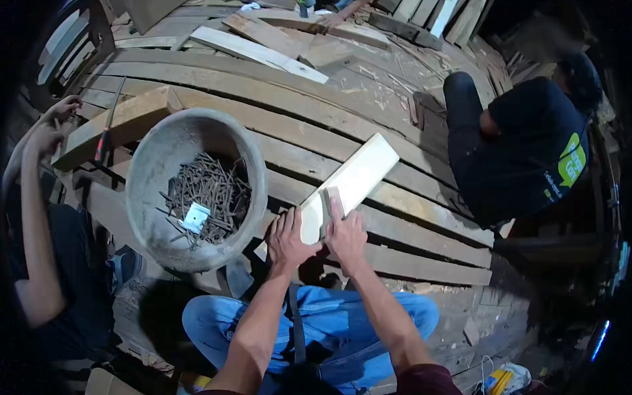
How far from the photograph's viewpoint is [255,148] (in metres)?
0.323

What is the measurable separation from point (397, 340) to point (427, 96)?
1.015 metres

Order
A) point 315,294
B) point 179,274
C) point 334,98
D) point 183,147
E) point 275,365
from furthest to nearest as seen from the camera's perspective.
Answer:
point 334,98 > point 179,274 > point 315,294 > point 183,147 > point 275,365

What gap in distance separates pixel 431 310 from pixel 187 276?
0.707 m

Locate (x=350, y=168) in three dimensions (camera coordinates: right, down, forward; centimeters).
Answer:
(9.2, -7.9, 54.9)

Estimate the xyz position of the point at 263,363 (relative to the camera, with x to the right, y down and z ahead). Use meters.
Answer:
(-0.080, 0.252, 0.230)

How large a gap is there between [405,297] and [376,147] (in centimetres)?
41.9

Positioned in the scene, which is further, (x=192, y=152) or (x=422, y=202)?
(x=422, y=202)

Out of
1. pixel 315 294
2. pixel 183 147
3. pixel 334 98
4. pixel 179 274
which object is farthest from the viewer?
pixel 334 98

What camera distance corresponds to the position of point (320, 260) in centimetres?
63.8

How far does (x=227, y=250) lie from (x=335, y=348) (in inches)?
15.65

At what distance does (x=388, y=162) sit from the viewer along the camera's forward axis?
22.56 inches

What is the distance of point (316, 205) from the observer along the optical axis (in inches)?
20.44

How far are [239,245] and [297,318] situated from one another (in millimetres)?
230

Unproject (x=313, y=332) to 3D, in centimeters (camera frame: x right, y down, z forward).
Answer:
(-0.7, 32.7, 42.2)

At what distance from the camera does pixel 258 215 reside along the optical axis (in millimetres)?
319

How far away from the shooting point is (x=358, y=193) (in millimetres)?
541

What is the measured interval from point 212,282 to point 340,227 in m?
0.380

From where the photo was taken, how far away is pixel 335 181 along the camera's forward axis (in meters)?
0.536

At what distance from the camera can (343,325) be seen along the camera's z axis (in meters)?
0.410

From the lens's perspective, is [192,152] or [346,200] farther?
[346,200]

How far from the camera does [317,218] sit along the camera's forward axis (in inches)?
20.24
